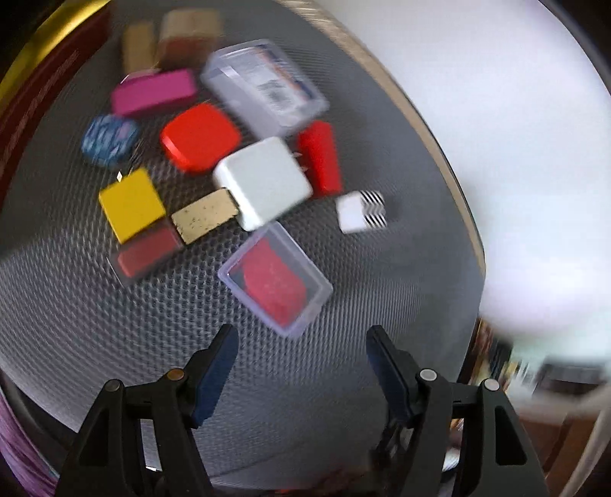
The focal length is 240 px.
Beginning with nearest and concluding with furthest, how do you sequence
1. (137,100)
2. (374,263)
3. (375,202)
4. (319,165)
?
(137,100), (319,165), (375,202), (374,263)

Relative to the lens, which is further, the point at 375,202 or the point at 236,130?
the point at 375,202

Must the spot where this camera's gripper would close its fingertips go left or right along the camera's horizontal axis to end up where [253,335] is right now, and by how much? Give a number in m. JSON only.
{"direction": "left", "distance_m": 0.034}

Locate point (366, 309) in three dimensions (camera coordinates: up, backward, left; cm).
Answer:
(-4.7, -22.8, -6.5)

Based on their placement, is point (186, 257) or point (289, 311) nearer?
point (186, 257)

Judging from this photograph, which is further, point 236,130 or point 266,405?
point 266,405

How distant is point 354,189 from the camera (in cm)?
21.6

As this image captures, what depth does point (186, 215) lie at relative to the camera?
11.8cm

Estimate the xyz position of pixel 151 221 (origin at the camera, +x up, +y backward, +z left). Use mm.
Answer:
(21, -102, 78)

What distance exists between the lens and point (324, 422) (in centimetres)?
20.4

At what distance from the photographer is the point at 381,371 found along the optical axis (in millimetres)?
85

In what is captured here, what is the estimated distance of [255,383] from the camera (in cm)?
16.2

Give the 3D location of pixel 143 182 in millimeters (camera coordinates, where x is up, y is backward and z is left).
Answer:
(42, -97, 83)

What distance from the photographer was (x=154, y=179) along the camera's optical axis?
0.391 feet

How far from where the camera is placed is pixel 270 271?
159 mm

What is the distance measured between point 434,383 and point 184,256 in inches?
5.69

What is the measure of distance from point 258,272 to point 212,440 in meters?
0.146

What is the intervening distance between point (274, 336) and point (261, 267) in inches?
2.18

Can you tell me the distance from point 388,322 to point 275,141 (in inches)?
8.66

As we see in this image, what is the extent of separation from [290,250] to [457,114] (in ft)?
1.461

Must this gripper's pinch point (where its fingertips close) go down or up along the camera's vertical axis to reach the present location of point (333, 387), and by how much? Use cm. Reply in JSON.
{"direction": "down", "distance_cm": 8.8}

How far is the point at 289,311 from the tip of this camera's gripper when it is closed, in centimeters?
3.8

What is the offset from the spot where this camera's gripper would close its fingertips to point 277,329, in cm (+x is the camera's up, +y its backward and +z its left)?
(-1.3, -3.3, 1.7)

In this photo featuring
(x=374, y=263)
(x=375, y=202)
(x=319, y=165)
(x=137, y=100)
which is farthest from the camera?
(x=374, y=263)

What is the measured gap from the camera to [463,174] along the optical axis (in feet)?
1.291

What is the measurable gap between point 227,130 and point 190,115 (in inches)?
1.09

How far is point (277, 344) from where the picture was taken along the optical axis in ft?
0.565
